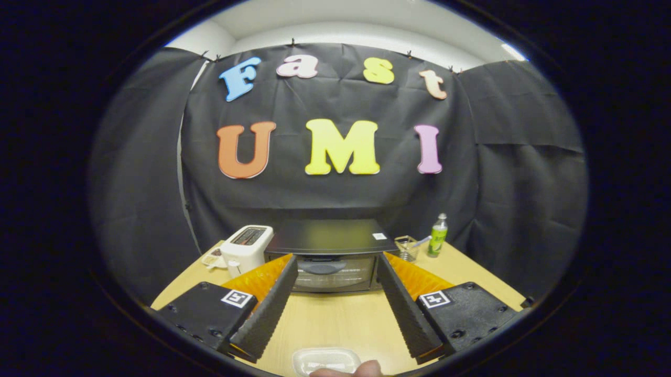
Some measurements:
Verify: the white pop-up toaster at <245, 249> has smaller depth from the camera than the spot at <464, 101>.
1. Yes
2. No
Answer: 1.
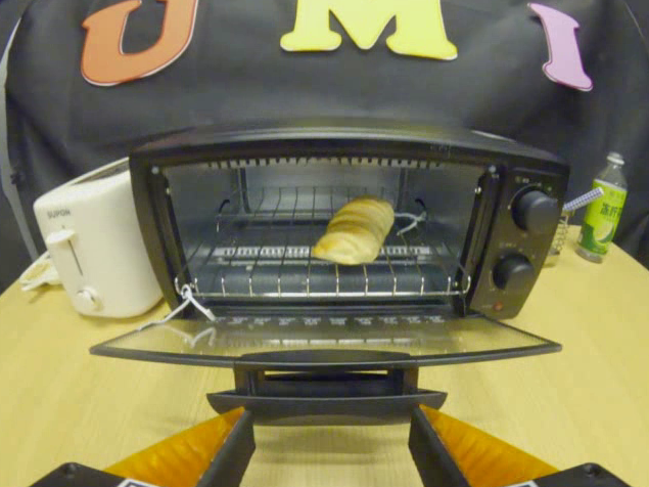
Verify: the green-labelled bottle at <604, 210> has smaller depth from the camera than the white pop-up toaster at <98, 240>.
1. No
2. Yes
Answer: 1.
